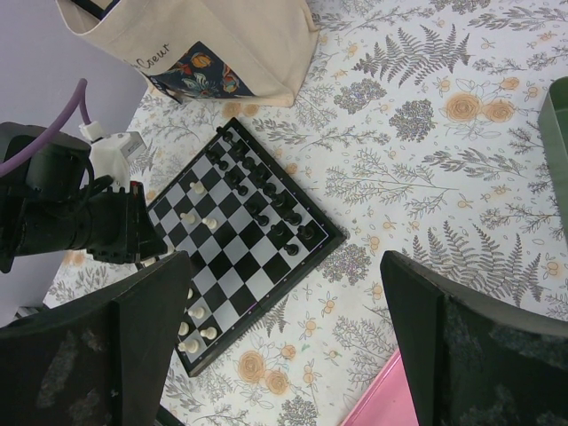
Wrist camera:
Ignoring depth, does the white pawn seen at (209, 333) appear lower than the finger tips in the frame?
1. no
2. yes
2. yes

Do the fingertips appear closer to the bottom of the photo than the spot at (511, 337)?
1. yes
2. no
2. no

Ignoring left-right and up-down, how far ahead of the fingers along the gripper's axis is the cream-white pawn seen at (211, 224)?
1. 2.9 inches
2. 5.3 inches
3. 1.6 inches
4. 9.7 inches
4. 9.7 inches

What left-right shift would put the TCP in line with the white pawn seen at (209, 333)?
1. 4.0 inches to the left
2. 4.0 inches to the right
1. 4.0 inches to the left

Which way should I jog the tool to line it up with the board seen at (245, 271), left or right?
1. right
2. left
2. left

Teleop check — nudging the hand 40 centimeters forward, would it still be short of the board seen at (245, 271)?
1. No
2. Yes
1. No

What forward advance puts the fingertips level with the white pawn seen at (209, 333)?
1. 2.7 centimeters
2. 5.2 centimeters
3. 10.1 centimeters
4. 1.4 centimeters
3. 10.1 centimeters

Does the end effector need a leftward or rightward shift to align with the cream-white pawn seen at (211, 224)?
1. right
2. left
2. left

